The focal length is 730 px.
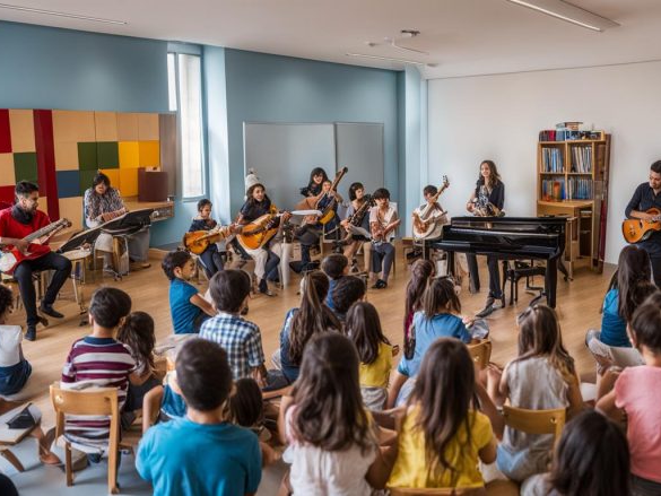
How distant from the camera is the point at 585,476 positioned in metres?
2.01

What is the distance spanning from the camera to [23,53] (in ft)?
25.3

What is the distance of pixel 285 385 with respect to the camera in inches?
154

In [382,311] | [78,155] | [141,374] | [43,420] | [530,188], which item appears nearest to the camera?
[141,374]

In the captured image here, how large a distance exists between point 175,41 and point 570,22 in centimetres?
469

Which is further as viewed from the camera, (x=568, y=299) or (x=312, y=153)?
(x=312, y=153)

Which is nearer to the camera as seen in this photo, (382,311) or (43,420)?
(43,420)

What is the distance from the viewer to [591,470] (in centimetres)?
201

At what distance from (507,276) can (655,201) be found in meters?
1.60

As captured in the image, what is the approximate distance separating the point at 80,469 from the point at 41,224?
342cm

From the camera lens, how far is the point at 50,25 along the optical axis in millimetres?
7791

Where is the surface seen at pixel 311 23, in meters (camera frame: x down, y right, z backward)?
(-2.26, -0.19, -7.39)

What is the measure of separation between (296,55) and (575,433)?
29.0ft

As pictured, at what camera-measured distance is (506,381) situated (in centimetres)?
310

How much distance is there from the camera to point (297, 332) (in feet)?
12.5

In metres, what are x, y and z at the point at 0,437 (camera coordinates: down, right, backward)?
(0.94, -1.64, -3.65)

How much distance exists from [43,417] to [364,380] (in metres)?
2.30

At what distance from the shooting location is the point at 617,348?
14.5ft

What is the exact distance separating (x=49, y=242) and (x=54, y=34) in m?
2.38

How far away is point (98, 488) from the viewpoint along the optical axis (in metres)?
3.68

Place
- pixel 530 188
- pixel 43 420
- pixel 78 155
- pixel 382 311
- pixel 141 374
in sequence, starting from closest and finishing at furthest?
1. pixel 141 374
2. pixel 43 420
3. pixel 382 311
4. pixel 78 155
5. pixel 530 188

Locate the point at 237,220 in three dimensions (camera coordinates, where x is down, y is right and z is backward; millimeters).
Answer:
(-297, -1015, -8046)

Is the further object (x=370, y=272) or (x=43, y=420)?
(x=370, y=272)
